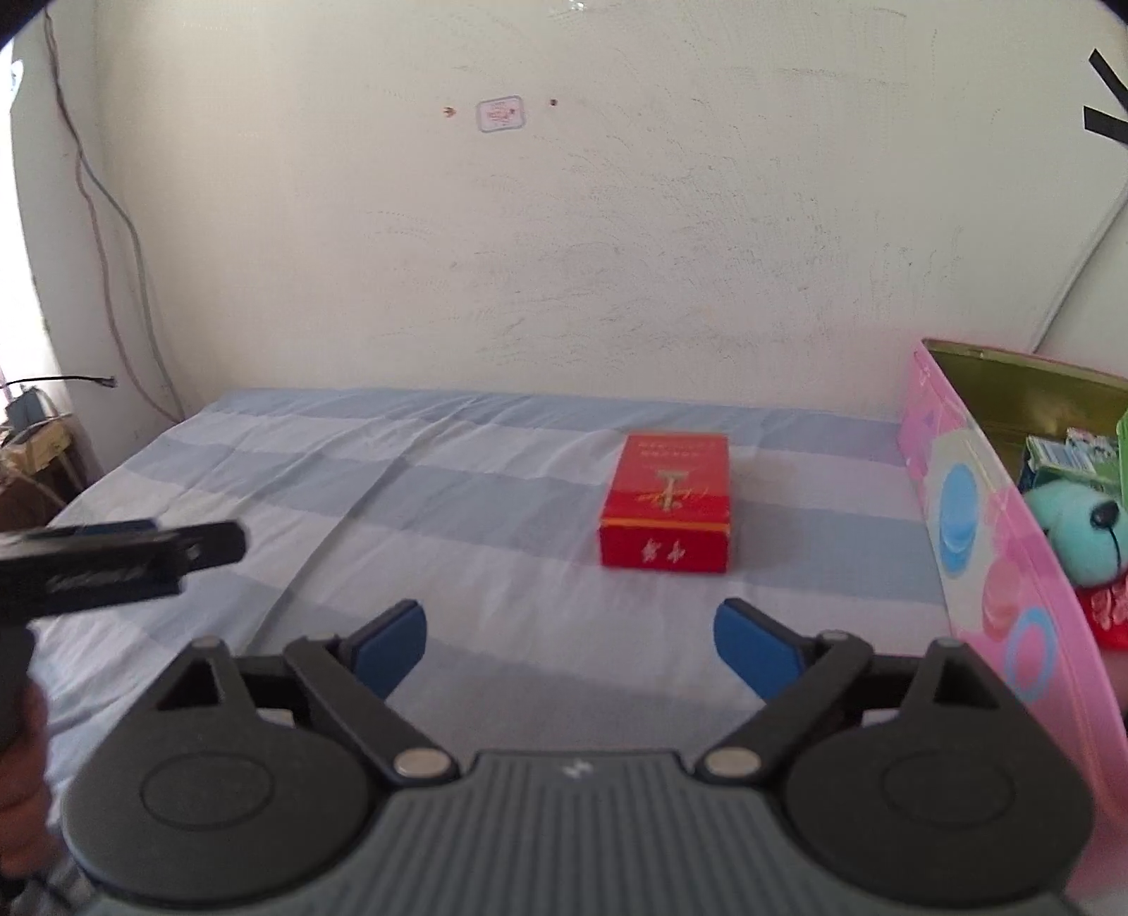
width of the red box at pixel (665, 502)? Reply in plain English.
My estimate is 5.3 centimeters.
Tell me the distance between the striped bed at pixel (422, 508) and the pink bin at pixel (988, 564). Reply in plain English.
About 26.3 centimeters apart.
